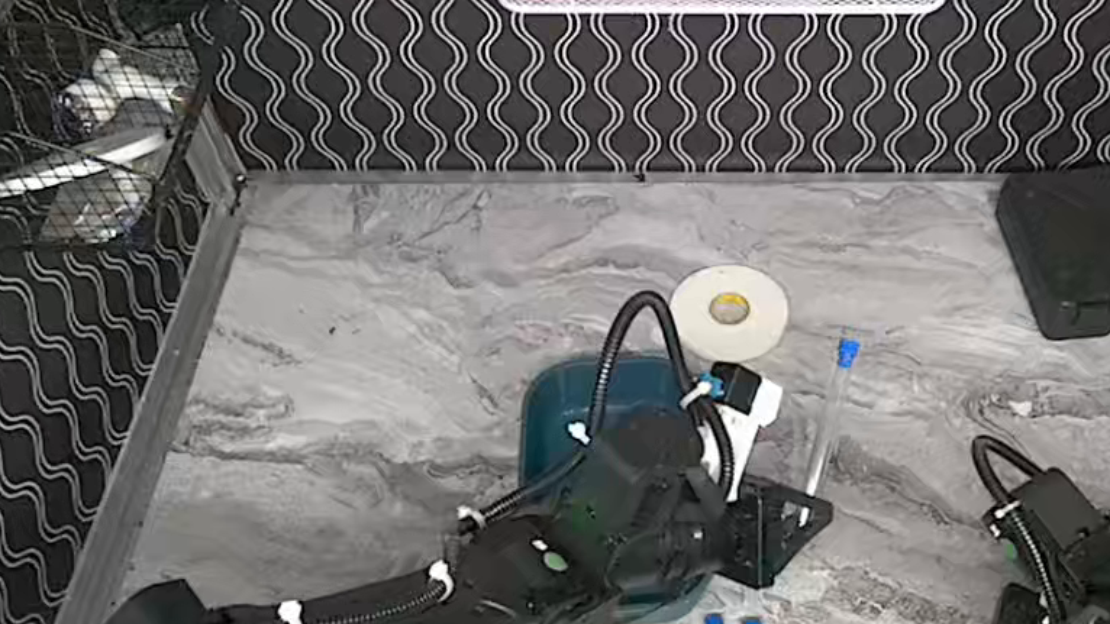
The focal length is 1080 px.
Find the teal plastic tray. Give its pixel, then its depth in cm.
(558, 394), 98.6 cm
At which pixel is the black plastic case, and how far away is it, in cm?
(1102, 246), 109.8 cm
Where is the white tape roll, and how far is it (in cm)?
(722, 314), 110.9 cm
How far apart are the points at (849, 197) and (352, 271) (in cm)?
55.2
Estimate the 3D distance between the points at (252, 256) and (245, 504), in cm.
30.6
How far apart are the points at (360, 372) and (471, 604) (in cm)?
54.2
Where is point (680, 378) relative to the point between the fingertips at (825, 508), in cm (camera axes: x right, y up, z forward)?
-10.8, 10.3, -7.2
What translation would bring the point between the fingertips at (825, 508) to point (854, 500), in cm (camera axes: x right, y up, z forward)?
4.9, -2.7, 17.5
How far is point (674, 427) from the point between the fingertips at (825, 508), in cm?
19.2
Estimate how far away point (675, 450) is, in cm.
65.4
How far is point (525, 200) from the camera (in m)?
1.210
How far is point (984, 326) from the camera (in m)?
1.112
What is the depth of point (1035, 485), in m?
0.700
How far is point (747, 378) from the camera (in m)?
0.757
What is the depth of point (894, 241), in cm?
118.3
